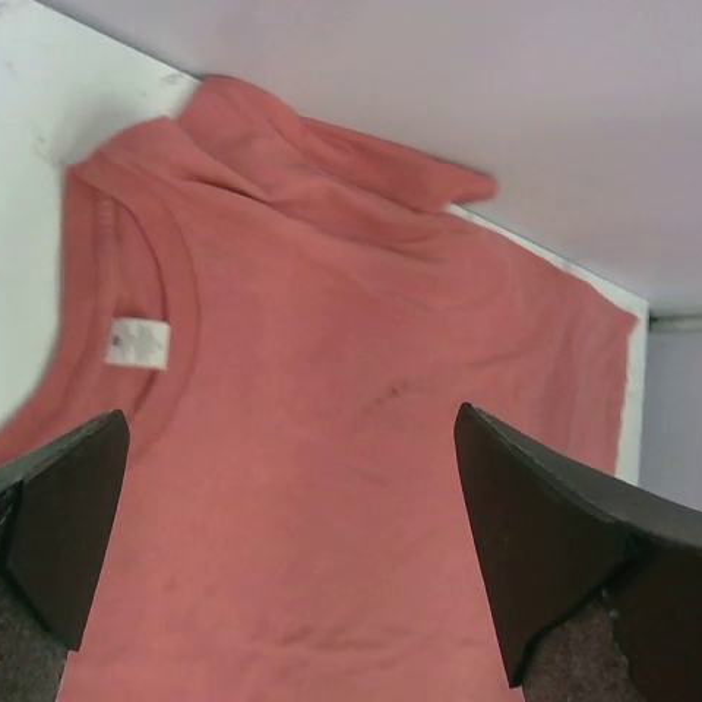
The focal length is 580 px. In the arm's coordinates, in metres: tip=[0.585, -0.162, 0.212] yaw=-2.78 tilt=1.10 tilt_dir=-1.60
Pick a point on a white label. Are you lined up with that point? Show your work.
White label: at (138, 344)
Where the gripper would land, going straight down: (74, 414)
Offset right in the picture ≈ 0.033 m
Offset up in the picture ≈ 0.039 m
Picture right, in the arm's axes = (cos(yaw), sin(yaw)) = (cos(-2.78), sin(-2.78)) = (-0.935, -0.354)
Picture up, in the arm's axes = (-sin(yaw), cos(yaw)) = (0.354, -0.935)
Move = offset right × picture right + offset up × picture up = 0.033 × (-0.935, -0.354) + 0.039 × (0.354, -0.935) = (-0.017, -0.048) m
Target = tip + move = (0.585, -0.162) + (-0.017, -0.048) = (0.568, -0.210) m
Length of the move = √((-0.017)² + (-0.048)²) = 0.051 m
Lined up (within 0.02 m)? 0.051 ≥ 0.02, so no
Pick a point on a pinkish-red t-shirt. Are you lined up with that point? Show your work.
Pinkish-red t-shirt: at (291, 559)
Where the gripper would land, going straight down: (74, 414)
Offset right in the picture ≈ 0.147 m
Offset up in the picture ≈ -0.100 m
Picture right, in the arm's axes = (cos(yaw), sin(yaw)) = (cos(-2.78), sin(-2.78)) = (-0.935, -0.354)
Picture up, in the arm's axes = (-sin(yaw), cos(yaw)) = (0.354, -0.935)
Move = offset right × picture right + offset up × picture up = 0.147 × (-0.935, -0.354) + (-0.100) × (0.354, -0.935) = (-0.173, 0.041) m
Target = tip + move = (0.585, -0.162) + (-0.173, 0.041) = (0.412, -0.121) m
Length of the move = √((-0.173)² + 0.041²) = 0.178 m
Lined up (within 0.02 m)? 0.178 ≥ 0.02, so no
